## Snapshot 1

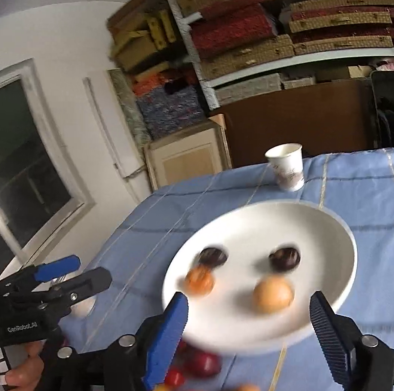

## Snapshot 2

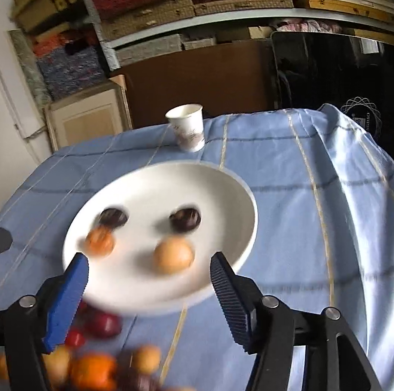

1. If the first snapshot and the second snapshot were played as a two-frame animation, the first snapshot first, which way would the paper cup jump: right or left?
left
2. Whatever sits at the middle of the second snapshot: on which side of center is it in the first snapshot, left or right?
right
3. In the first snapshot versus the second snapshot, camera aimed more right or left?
left
